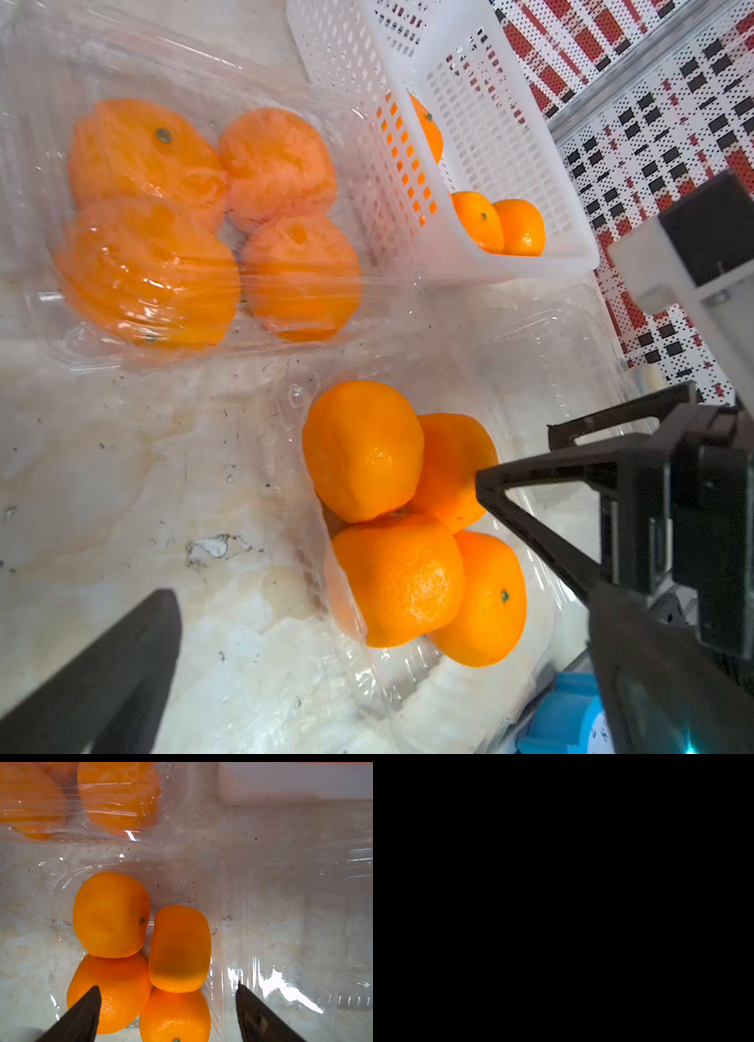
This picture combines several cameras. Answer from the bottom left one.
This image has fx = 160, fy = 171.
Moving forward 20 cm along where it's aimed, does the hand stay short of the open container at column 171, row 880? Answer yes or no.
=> No.
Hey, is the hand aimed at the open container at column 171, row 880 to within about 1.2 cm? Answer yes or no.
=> No.
